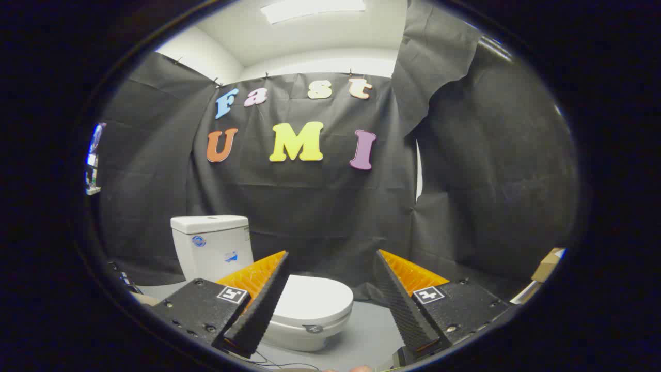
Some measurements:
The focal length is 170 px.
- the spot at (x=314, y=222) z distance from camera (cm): 115
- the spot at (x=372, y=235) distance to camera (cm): 111
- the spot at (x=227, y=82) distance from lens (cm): 115
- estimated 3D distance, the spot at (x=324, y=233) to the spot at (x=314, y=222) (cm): 11
